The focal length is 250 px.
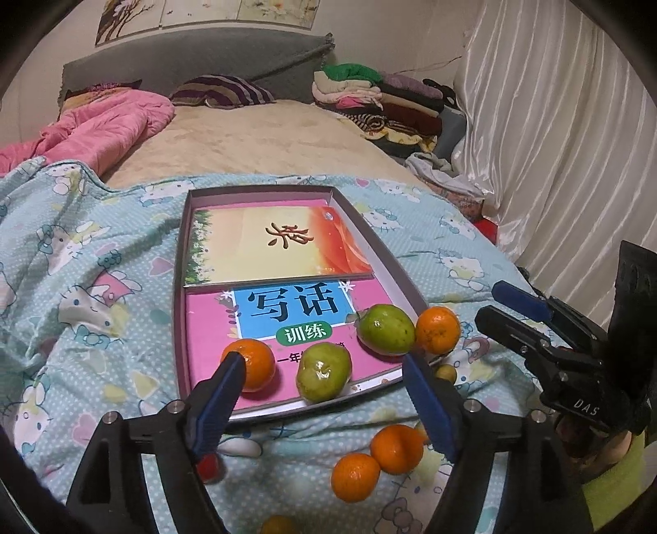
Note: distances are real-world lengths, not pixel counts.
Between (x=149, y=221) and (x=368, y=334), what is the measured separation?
31.1 centimetres

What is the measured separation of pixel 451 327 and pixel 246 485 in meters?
0.196

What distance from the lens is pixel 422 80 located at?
1409 millimetres

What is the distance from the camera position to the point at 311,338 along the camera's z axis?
0.219 meters

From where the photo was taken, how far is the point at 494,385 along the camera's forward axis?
0.219 metres

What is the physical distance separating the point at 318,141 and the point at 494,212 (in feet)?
4.096

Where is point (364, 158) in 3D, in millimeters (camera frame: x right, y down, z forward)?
(110, -366, 647)

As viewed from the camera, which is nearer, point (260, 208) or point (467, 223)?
point (260, 208)

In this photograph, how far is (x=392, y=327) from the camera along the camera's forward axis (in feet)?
0.667

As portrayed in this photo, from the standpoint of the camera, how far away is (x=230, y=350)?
0.159m

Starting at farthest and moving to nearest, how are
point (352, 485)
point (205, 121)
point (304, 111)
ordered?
point (304, 111), point (205, 121), point (352, 485)

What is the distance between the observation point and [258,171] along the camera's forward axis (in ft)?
1.468

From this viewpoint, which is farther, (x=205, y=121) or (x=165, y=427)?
(x=205, y=121)

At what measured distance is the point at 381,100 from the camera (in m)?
1.290

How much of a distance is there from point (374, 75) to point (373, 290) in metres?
1.720

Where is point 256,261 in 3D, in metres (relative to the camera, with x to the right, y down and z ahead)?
(-0.073, -0.027, 0.257)

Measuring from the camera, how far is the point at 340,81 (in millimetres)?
1244
